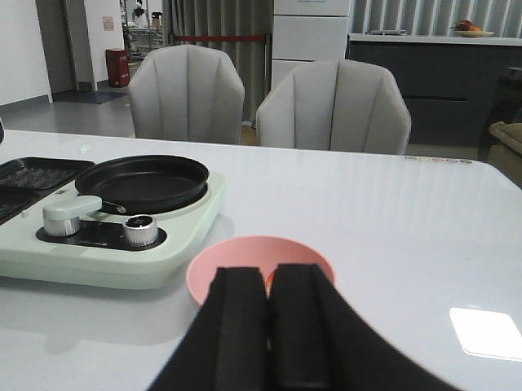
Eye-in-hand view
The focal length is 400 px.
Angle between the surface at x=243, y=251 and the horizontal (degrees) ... 65
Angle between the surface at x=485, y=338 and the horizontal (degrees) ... 1
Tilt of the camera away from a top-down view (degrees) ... 66
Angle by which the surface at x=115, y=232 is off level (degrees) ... 5
